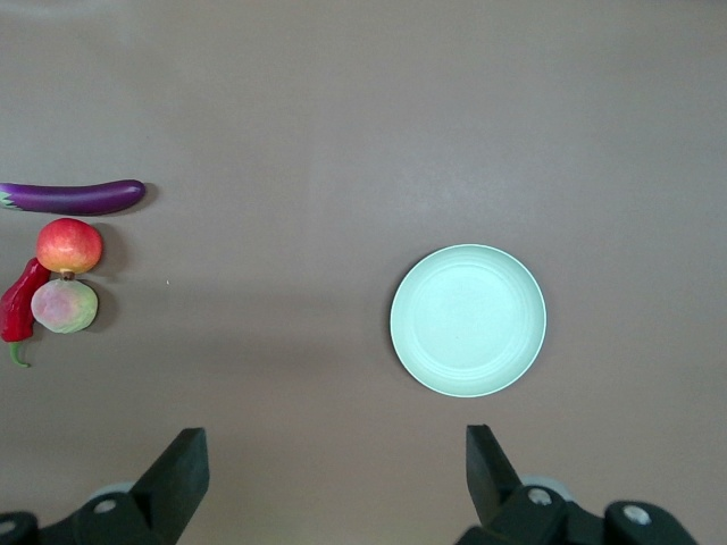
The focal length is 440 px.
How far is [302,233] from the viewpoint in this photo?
0.65 meters

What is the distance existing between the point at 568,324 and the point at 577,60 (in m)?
0.38

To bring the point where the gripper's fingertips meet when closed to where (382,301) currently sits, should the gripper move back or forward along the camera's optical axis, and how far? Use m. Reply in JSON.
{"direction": "forward", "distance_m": 0.491}

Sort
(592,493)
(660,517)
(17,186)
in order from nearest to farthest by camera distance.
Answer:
(660,517) < (17,186) < (592,493)

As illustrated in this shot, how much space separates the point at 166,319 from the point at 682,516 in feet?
2.79

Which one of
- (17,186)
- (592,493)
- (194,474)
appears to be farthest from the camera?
(592,493)

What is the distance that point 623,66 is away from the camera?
0.62 m

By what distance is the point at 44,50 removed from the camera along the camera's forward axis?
2.069ft

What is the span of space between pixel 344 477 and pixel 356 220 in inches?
15.65

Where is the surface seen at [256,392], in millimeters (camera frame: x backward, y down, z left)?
(-672, 181, 169)

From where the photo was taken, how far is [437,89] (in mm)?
626

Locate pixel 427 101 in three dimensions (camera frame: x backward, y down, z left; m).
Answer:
(-0.628, -0.247, -0.088)

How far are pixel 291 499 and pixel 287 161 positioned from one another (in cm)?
52.0

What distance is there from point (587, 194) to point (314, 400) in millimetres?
508

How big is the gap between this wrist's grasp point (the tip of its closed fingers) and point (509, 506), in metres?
0.08

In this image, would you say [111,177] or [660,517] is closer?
[660,517]

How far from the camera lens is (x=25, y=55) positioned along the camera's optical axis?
632 mm

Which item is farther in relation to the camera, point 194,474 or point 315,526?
point 315,526

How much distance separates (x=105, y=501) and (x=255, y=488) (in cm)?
65.8

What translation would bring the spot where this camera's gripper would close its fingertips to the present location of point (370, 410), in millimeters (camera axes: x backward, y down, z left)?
(-507, 148, -18)

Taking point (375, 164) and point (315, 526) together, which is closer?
point (375, 164)

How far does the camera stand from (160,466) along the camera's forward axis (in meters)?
0.12

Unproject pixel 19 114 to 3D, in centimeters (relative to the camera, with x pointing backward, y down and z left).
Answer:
(-64.0, -23.6, 50.9)

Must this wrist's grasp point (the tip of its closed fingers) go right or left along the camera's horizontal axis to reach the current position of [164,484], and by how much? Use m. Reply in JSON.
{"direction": "left", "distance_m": 0.043}

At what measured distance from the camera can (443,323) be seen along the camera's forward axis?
2.123ft

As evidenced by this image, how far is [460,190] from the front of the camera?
2.094ft

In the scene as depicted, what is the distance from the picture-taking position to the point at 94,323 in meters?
0.67
